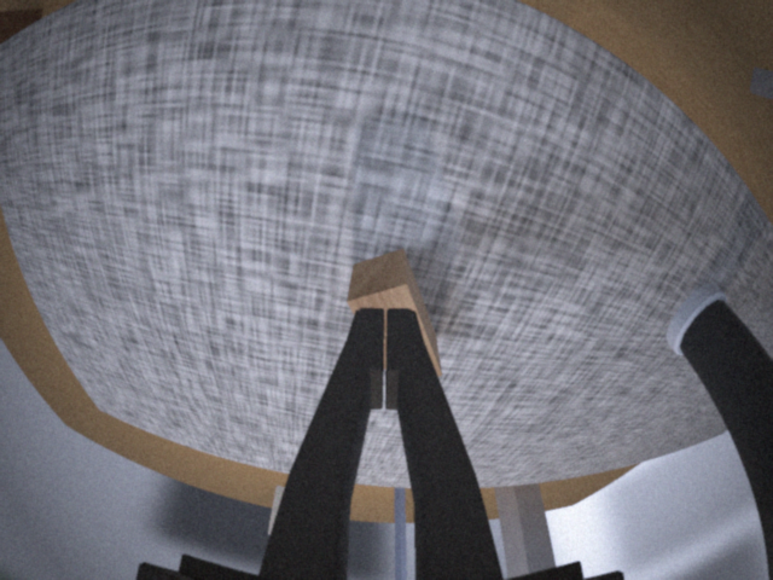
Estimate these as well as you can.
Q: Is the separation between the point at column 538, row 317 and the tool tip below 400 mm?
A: yes
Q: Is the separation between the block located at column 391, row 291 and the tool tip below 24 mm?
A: no
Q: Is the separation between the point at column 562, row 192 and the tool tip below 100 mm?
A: no
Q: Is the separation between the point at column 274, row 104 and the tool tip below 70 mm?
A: no
